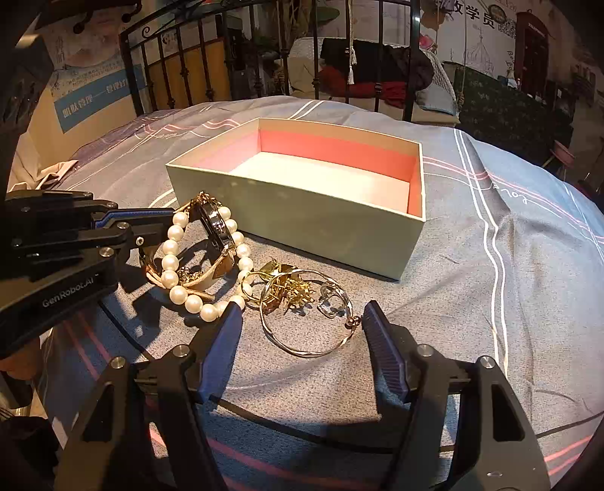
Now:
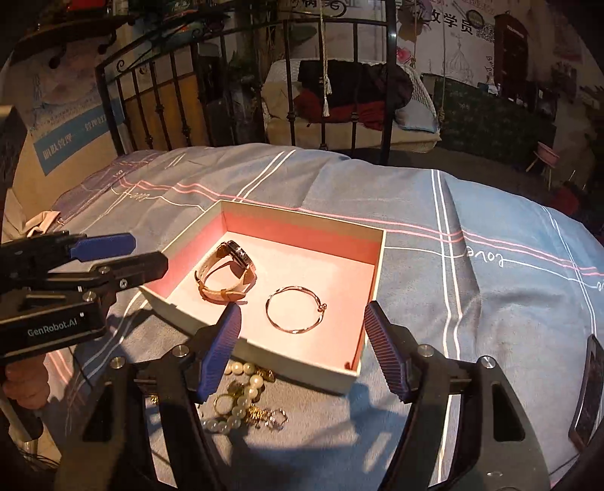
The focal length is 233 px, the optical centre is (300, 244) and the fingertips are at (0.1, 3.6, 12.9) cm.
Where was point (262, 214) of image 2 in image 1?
[300, 129]
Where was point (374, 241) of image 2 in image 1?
[410, 155]
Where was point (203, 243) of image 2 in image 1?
[236, 155]
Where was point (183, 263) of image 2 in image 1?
[215, 166]
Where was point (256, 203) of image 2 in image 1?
[294, 121]
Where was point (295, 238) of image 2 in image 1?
[331, 153]
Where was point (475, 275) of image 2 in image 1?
[504, 200]
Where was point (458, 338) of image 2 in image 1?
[497, 248]
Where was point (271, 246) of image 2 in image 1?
[306, 161]
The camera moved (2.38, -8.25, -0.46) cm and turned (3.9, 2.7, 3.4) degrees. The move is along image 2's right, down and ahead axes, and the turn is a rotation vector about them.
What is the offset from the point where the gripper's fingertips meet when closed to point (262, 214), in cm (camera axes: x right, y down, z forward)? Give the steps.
Match in image 1: (300, 129)
Lens distortion: too large to triangulate
Estimated depth ≈ 26.2 cm
Right of the camera = (x − centre x) × depth ÷ focal length = (262 − 300) × 26.2 ÷ 233 = -4.3 cm
Down from the camera = (y − centre y) × depth ÷ focal length = (214 − 244) × 26.2 ÷ 233 = -3.4 cm
Offset = (right, down, depth) − fingertips = (-4.3, -3.4, 26.2) − (0.1, 3.6, 12.9) = (-4.4, -7.0, 13.3) cm
Would closing now pinch that exact spot? no
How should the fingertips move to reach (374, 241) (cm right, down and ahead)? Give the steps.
Match in image 1: (410, 155)
Lens distortion: too large to triangulate
Estimated depth ≈ 23.0 cm
Right of the camera ≈ 7.5 cm
Down from the camera ≈ -0.3 cm
Offset = (right, down, depth) − fingertips = (7.5, -0.3, 23.0) − (0.1, 3.6, 12.9) = (7.4, -3.9, 10.1) cm
Would closing now pinch that exact spot? no
